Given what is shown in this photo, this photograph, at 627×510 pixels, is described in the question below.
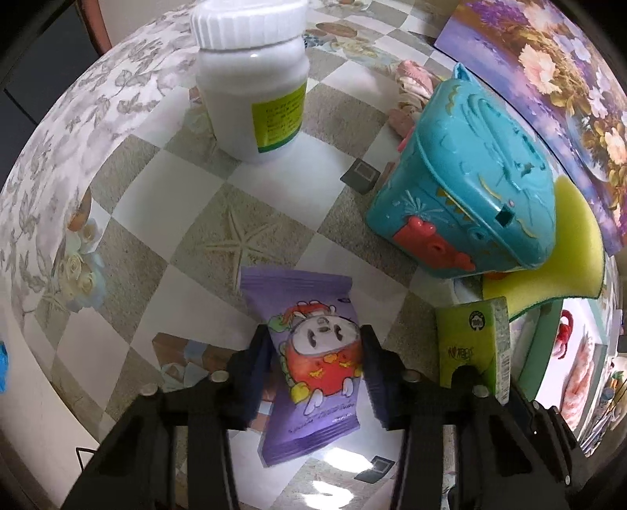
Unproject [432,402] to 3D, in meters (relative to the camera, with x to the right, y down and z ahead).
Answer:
(0.039, 0.043, 0.063)

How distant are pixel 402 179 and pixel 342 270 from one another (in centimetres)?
6.5

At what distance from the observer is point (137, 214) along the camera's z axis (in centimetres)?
12.6

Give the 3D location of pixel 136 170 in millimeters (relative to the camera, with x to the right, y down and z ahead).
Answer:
(-129, -73, 131)

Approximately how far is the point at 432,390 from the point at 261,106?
5.34 inches

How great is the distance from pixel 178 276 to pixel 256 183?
7.4 centimetres

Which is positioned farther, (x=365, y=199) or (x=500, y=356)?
(x=365, y=199)

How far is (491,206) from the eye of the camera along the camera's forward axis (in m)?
0.062

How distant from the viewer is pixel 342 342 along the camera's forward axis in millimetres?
101

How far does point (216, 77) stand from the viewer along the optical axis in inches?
2.84

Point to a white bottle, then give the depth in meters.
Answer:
(250,78), 0.075 meters

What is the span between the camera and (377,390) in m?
0.080

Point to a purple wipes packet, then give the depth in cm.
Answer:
(314, 364), 9.2 cm

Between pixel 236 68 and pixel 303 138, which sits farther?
pixel 303 138

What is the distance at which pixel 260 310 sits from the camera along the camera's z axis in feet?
0.329

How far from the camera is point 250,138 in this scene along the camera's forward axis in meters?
0.113

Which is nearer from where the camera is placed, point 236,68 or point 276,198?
point 236,68

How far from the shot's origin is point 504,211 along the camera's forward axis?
6.1cm
